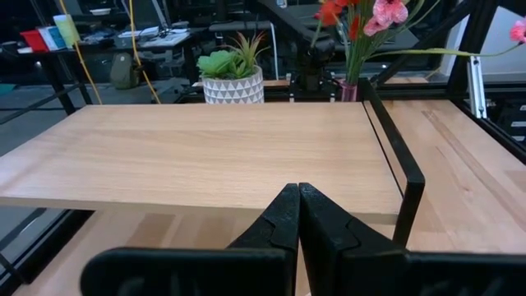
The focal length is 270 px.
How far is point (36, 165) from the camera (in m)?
0.272
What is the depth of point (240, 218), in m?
0.209
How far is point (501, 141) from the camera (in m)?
0.525
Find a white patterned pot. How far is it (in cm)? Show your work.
Pixel: (240, 90)
Edge pixels: (203, 84), (262, 84)
Apparent size = 262 - 203 = 59 px
True size ≈ 12.5 cm
Distance = focal length * true size / apparent size = 270 * 12.5 / 59 = 57.2 cm
